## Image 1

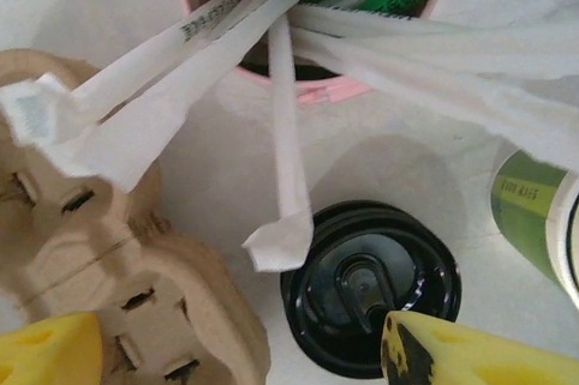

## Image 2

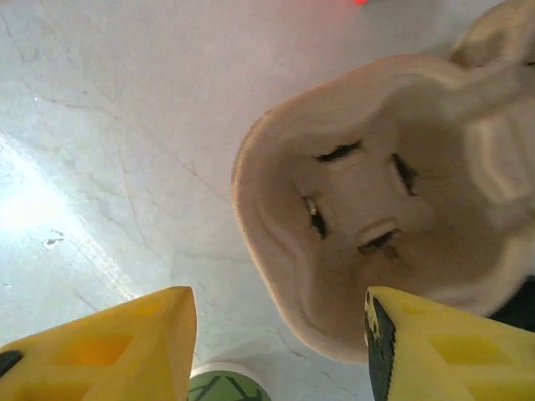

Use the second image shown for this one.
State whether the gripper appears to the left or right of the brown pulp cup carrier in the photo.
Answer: left
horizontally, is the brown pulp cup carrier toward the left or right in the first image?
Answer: left
